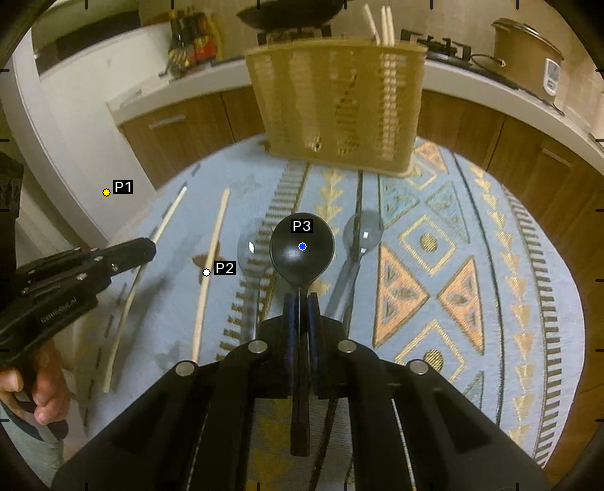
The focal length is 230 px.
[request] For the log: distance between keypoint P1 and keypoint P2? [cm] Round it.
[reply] 60 centimeters
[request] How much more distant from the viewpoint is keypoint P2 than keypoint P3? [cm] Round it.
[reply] 7 centimeters
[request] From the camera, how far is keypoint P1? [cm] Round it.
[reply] 50 centimeters
